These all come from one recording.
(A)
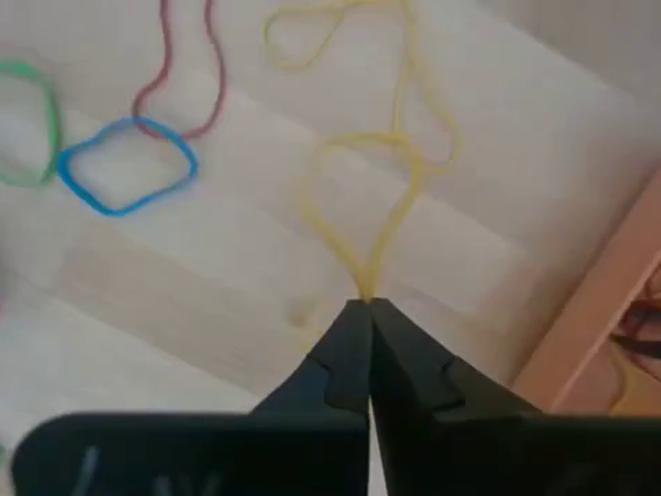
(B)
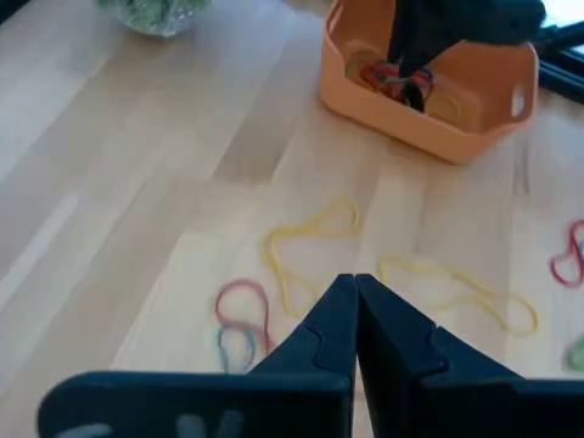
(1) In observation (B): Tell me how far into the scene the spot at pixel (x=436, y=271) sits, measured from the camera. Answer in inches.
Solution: Close to 13.4 in.
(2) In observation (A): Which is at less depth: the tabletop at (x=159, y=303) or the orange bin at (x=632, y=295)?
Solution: The orange bin is closest.
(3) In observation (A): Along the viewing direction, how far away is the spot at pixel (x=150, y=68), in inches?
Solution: Maybe 8.6 in.
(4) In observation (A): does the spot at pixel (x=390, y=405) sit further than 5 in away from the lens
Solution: No
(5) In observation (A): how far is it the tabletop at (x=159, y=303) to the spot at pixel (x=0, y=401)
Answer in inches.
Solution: roughly 4.3 in
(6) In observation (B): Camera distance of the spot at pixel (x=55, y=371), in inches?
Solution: About 10.0 in from the camera.
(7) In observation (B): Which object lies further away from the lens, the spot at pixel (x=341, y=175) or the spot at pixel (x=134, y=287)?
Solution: That would be the spot at pixel (x=341, y=175).
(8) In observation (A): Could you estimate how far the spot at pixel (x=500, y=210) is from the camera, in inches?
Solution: It's 9.3 in away.
